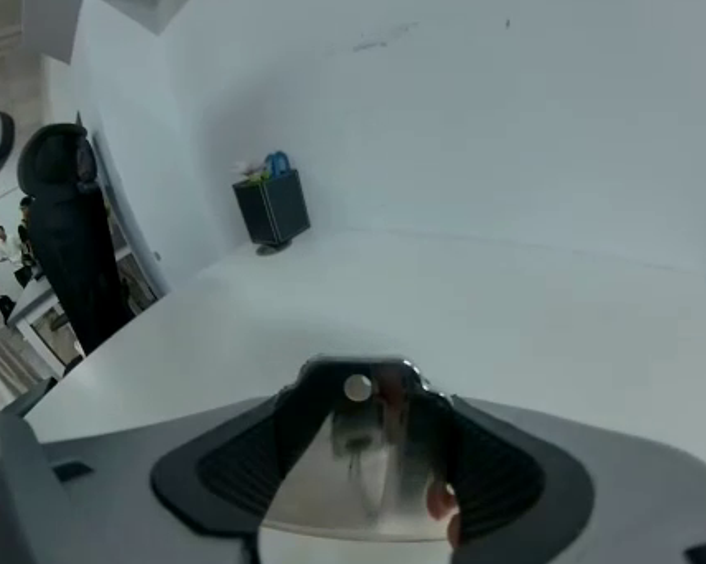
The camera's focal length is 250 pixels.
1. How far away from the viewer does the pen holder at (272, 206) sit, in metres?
0.398
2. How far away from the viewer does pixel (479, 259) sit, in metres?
0.304
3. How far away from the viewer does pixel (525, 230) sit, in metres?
0.291
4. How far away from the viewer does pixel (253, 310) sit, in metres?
0.302
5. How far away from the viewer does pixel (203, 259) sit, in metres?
0.682
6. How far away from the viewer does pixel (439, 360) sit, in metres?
0.202
